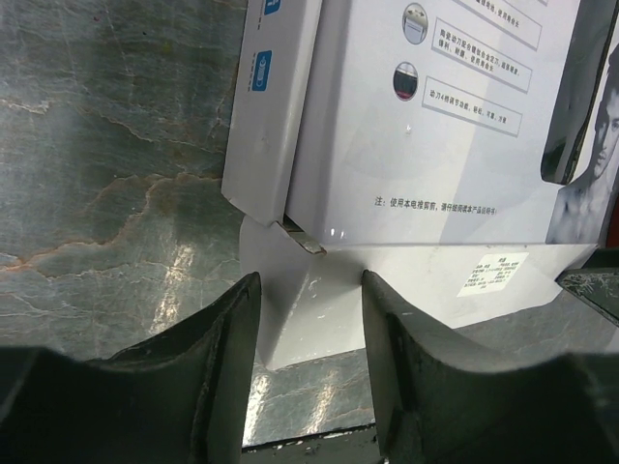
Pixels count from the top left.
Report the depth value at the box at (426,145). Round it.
6 inches
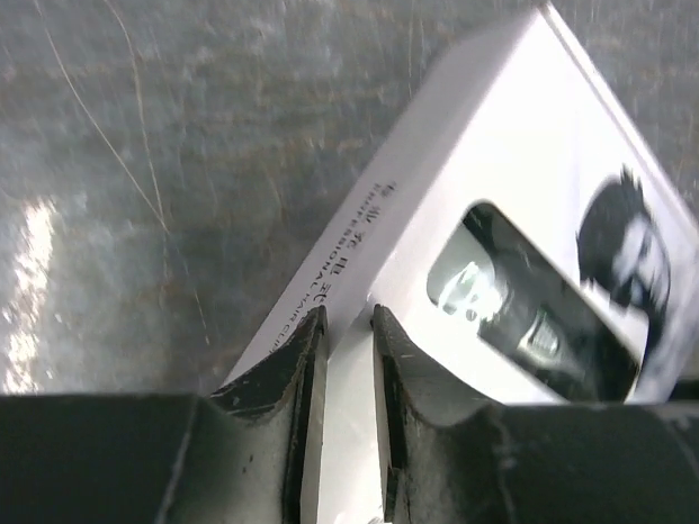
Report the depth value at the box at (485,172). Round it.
6 inches
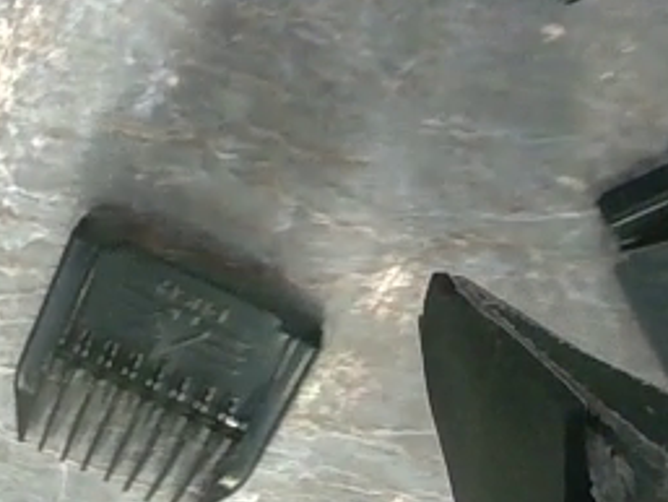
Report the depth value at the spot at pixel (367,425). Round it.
8 inches
